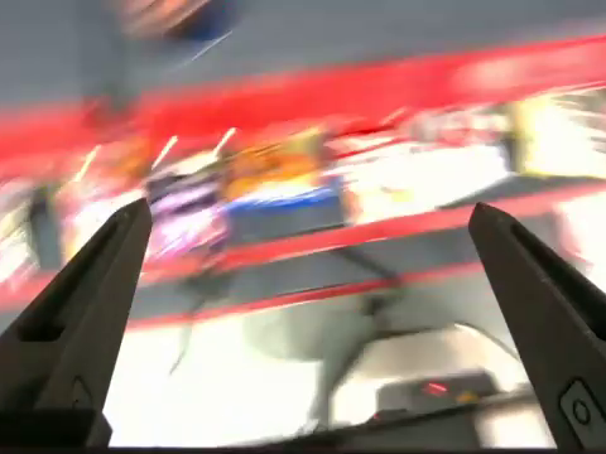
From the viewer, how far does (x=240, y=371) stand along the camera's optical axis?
1.086 metres

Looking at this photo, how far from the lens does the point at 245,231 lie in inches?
26.18

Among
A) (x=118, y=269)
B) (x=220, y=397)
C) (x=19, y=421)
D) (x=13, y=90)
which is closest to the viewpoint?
(x=19, y=421)

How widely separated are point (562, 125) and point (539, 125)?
38mm

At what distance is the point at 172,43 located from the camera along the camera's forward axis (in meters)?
0.245

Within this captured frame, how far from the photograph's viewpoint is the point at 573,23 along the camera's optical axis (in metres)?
0.278

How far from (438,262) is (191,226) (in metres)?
0.694

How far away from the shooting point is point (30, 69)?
25.2cm

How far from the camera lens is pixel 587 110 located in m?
0.723

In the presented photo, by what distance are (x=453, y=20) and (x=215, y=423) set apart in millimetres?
1079

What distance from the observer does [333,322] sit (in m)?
1.120

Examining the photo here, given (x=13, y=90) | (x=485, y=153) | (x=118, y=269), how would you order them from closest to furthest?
(x=118, y=269) < (x=13, y=90) < (x=485, y=153)

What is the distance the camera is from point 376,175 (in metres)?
0.679

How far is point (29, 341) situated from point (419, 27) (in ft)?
0.910

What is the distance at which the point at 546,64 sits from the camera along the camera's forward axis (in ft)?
0.935

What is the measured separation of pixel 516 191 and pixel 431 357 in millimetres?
435

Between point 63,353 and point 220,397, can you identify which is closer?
point 63,353

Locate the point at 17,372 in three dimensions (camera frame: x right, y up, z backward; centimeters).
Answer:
(-4.9, -2.5, -6.8)

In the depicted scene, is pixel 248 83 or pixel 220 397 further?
pixel 220 397

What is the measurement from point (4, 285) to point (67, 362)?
2.403 feet

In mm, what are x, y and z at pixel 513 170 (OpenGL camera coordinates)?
(349, 93, -707)

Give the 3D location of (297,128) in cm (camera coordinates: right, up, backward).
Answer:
(-0.4, 6.7, -28.1)

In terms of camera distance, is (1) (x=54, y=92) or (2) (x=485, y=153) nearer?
(1) (x=54, y=92)
